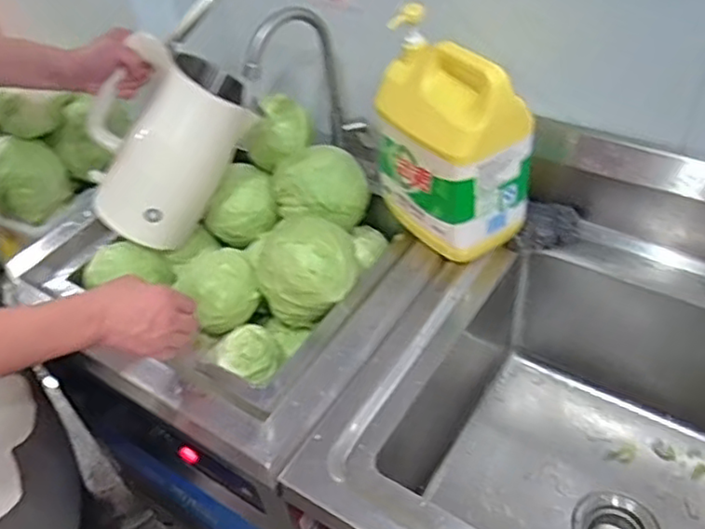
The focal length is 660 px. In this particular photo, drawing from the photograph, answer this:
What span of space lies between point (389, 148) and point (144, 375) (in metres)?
0.441

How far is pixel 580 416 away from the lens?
3.386 feet

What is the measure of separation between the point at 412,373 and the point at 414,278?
16.1cm

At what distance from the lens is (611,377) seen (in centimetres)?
103.1

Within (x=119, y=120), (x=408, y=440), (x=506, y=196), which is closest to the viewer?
(x=506, y=196)

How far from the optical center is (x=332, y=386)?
0.803m

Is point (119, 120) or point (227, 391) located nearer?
point (227, 391)

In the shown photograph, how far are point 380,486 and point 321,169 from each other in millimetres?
501

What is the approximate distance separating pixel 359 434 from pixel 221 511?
16.82 inches

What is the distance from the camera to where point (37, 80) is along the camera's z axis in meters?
0.932

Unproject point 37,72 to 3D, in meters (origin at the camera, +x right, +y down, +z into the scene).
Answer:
(-0.441, -0.269, 0.921)

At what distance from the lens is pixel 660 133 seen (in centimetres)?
120.3

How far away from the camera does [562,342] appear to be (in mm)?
1045

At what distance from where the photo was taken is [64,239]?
109.6 cm

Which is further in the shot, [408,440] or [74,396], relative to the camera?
[74,396]

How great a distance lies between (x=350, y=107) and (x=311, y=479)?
2.121ft

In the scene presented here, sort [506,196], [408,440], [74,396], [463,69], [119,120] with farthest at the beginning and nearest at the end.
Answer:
[119,120], [74,396], [408,440], [506,196], [463,69]

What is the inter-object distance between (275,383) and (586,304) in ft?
1.532

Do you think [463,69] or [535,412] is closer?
[463,69]

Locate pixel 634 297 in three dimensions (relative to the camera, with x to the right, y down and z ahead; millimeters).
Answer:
(392, 46, 924)

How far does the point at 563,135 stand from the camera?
0.932 m

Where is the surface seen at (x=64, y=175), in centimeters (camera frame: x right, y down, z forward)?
(-52.0, -16.1, 118.5)

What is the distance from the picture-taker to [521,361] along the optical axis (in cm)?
109.5
